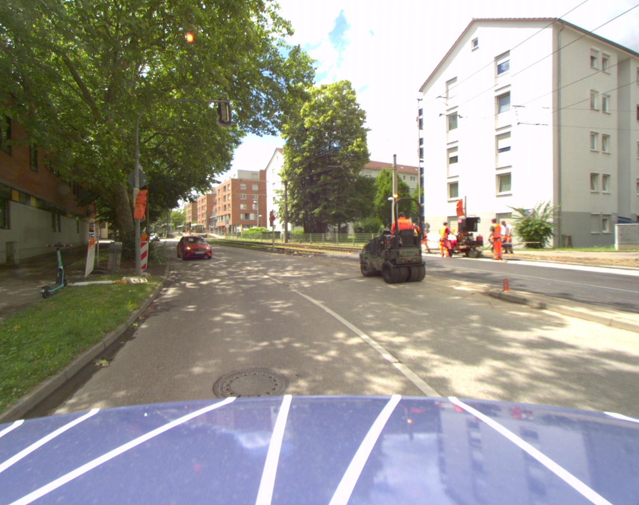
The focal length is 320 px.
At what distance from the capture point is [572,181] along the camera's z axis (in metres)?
21.8

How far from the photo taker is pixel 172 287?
10135 mm

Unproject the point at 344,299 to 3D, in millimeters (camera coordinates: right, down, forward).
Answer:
(561, 1148, 8114)

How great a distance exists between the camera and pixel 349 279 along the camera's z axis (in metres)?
11.2

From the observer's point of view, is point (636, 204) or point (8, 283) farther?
point (636, 204)

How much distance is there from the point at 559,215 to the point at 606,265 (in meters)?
9.95

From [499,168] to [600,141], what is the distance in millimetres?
6473

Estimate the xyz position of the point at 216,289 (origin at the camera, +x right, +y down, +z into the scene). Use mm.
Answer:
(-3192, 1108, 9565)

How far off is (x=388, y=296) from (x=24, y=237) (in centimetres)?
2129

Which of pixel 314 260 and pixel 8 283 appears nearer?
pixel 8 283

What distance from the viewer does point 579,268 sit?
12.9 metres

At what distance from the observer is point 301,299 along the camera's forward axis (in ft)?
26.9

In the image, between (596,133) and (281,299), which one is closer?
(281,299)

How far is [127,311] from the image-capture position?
6175 mm

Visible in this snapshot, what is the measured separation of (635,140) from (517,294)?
26.9 m

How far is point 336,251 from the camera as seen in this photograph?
25.5m

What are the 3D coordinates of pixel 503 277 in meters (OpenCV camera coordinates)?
(5.76, 0.76, 10.94)

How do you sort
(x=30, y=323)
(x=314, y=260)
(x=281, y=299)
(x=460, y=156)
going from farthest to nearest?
(x=460, y=156)
(x=314, y=260)
(x=281, y=299)
(x=30, y=323)

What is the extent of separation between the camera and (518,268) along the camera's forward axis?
44.0ft

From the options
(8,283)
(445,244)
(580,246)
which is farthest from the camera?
(580,246)

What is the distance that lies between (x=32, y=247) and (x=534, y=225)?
30.3m

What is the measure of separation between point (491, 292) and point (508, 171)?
58.7 feet

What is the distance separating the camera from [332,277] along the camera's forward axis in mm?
11683
